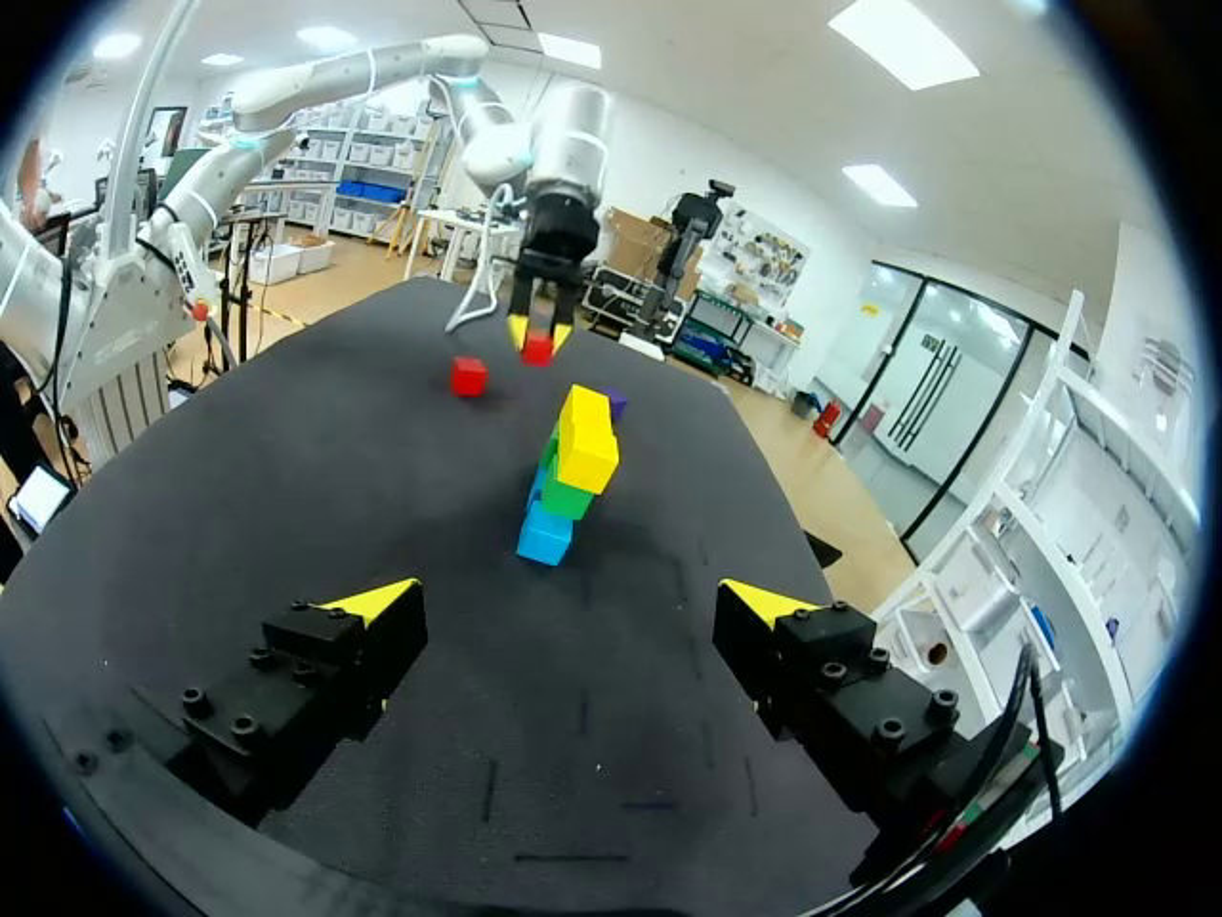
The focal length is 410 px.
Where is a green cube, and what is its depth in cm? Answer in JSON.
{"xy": [566, 501], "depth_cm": 26.8}
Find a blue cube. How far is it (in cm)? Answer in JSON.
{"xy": [545, 535], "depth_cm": 26.1}
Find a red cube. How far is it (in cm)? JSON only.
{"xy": [468, 373], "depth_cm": 40.7}
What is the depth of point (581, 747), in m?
0.171
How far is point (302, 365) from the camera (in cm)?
33.9
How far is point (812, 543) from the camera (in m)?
0.844
